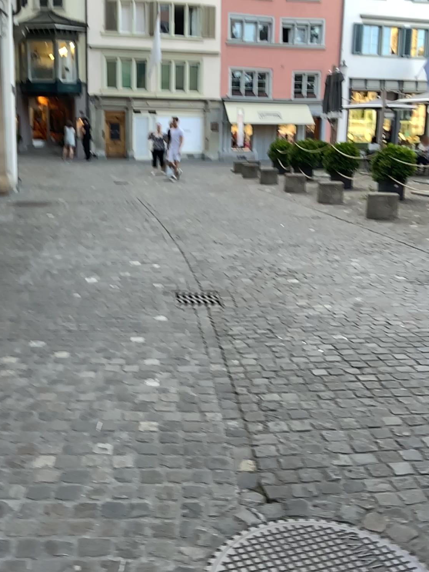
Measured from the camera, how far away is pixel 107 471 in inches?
95.8

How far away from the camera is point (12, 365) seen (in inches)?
136

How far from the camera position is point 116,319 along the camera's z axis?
440 centimetres

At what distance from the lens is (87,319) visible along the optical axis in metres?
4.35

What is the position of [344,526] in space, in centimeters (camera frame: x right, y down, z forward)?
(45, 83, 217)

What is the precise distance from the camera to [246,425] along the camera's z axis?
2.89 m

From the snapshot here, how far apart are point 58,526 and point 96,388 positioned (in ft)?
3.84

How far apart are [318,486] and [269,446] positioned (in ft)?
1.16

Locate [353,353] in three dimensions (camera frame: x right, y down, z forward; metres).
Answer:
(0.85, 0.42, 3.82)

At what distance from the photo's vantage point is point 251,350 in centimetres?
388

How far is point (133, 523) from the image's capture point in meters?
2.14

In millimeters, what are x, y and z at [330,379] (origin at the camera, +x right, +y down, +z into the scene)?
(635, 515, 3418)

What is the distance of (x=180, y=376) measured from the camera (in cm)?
345

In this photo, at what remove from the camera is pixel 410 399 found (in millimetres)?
3145

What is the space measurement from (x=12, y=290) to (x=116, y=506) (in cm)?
302
